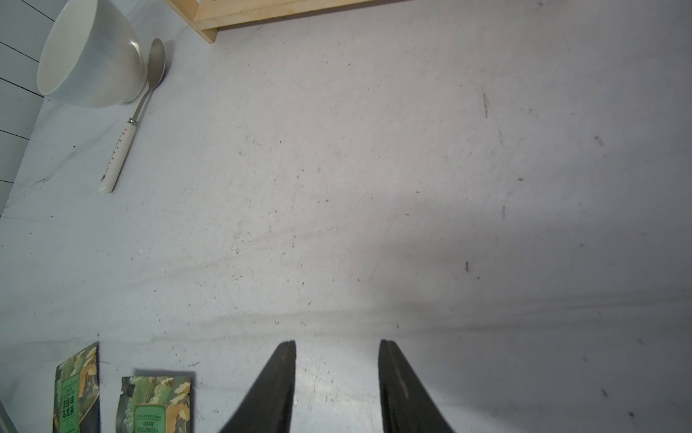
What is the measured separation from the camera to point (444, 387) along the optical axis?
12.0 centimetres

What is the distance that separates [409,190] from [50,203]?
0.49m

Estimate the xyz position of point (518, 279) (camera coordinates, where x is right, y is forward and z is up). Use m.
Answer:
(0.088, 0.117, -0.028)

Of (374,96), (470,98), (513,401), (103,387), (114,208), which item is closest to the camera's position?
(513,401)

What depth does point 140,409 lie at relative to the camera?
19.1 cm

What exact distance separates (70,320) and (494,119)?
1.415ft

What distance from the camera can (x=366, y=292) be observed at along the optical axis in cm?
14.5

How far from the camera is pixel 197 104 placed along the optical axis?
0.825ft

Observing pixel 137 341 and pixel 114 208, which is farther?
pixel 114 208

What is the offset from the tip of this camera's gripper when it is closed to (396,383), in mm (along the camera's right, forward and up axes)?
(17, -22, 4)

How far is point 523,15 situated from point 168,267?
0.31 meters

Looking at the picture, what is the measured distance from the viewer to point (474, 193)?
13.3 centimetres

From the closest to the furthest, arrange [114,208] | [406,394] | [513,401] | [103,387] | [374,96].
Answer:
1. [406,394]
2. [513,401]
3. [374,96]
4. [103,387]
5. [114,208]

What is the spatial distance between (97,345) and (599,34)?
0.44m

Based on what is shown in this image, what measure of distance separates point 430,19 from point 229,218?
0.20m

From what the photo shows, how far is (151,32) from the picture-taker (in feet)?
1.06

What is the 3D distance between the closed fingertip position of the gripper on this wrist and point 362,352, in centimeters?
5.1

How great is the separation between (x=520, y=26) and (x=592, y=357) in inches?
6.42

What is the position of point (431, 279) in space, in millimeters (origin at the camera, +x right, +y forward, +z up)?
(51, 133, -32)

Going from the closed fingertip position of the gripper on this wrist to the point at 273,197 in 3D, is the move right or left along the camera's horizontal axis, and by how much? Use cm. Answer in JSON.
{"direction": "left", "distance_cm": 5.0}

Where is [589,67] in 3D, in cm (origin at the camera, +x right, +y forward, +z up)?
(12.9, 12.3, 7.1)

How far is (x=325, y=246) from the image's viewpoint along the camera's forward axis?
0.16 m

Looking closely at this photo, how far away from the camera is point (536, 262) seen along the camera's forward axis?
116 millimetres

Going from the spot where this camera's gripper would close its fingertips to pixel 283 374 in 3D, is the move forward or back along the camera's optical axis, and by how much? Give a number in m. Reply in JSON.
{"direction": "back", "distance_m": 0.018}

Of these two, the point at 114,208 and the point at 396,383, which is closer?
the point at 396,383

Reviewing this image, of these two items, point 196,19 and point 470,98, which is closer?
point 470,98

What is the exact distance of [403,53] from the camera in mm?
168
